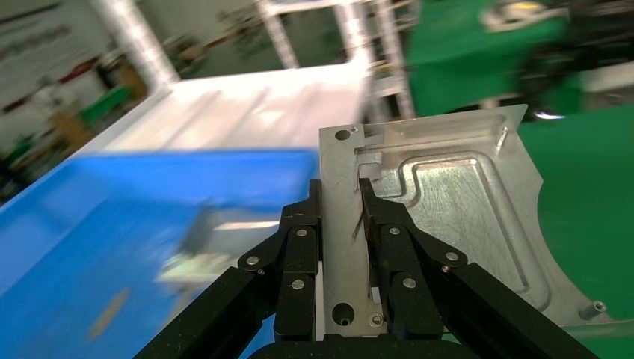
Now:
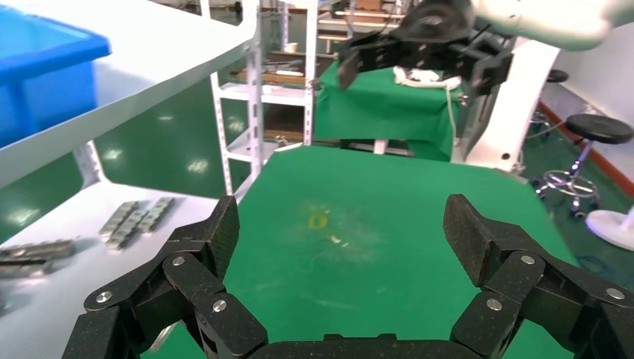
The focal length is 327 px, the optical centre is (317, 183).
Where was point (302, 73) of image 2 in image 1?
[383, 60]
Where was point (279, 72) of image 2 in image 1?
hidden
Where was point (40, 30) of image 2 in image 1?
[261, 160]
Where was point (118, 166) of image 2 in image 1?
hidden
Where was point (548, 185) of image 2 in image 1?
out of view
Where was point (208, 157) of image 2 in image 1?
hidden
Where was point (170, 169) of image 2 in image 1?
hidden
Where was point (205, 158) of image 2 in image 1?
hidden
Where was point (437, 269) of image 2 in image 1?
out of view
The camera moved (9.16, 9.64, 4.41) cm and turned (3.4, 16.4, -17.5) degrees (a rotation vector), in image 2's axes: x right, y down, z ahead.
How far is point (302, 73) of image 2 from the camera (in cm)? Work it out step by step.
Match in image 1: (383, 60)
Lens distortion: small
With the camera's turn undone = (383, 60) rotated by (-3.4, -16.4, 17.5) degrees = (319, 95)
Parallax in y = 95 - 73 = 22 px
Pixels from centre = 95 - 183 = -88 px
Depth = (focal length * move down - pixels from centre * move ahead) / parallax = (327 * 9.64 - (-88) * 4.41) / 22 = (3152.28 - (-388.08)) / 22 = 3540.36 / 22 = 160.9 cm
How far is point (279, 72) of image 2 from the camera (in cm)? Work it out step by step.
Match in image 1: hidden, so can't triangulate
Depth ~ 162.0 cm
